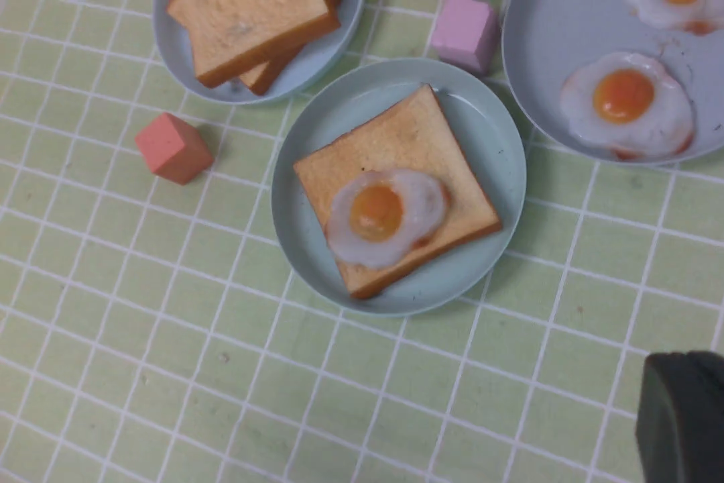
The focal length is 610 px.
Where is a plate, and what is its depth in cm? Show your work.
Location: (377, 84)
Endpoints: (339, 305), (457, 68)
Size in the image = √((457 − 339)² + (305 − 68)²) = 265 px
Physical size ≈ 18.3 cm
Distance from the camera = focal length × physical size ÷ size in the image = 610 × 18.3 ÷ 265 = 42.1 cm
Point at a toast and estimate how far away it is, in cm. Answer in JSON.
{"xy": [406, 139], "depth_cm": 42.5}
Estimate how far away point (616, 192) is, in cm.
39.9
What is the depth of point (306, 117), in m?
0.451
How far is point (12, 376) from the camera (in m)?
0.500
